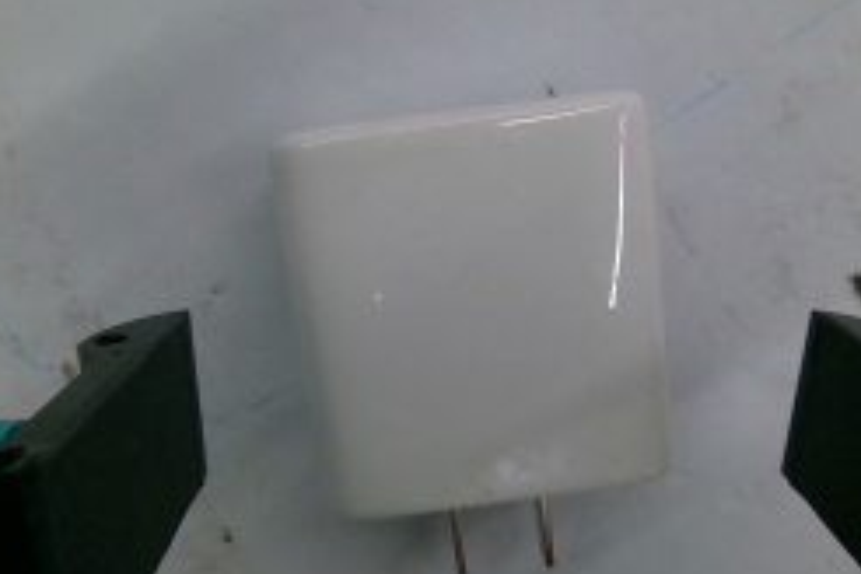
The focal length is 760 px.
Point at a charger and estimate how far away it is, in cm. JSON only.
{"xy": [470, 246], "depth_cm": 8.7}
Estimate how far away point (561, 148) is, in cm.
8.5
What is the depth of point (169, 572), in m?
0.13
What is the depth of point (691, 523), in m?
0.13
